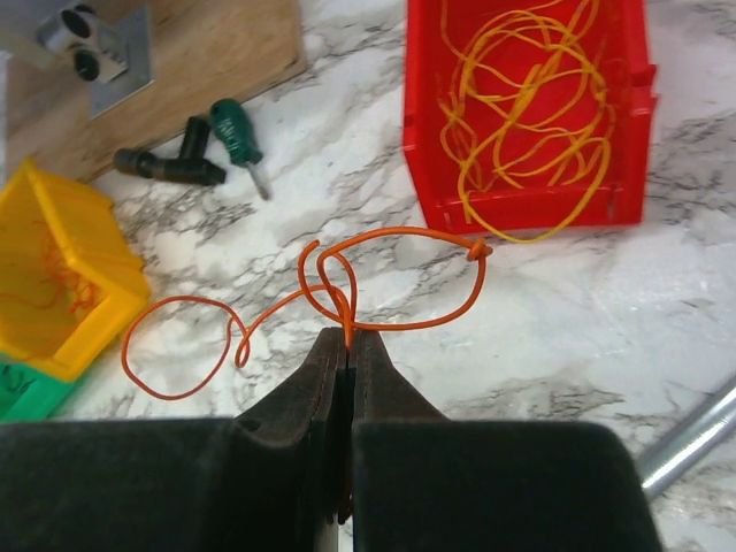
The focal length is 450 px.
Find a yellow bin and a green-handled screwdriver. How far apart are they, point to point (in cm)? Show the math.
Yellow bin: pixel (58, 223), depth ≈ 38.9 cm
Green-handled screwdriver: pixel (234, 131), depth ≈ 38.1 cm
Offset in the image plane ≈ 17.4 cm
Depth offset = 38.9 - 38.1 = 0.8 cm
Distance = sqrt(offset in the image plane^2 + depth offset^2) = sqrt(17.4^2 + 0.8^2) = 17.4 cm
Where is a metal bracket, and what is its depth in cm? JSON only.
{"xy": [133, 28], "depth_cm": 47.7}
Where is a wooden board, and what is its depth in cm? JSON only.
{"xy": [219, 48], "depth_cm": 42.2}
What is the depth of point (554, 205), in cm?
24.9
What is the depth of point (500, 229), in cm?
27.1
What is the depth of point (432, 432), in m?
0.033
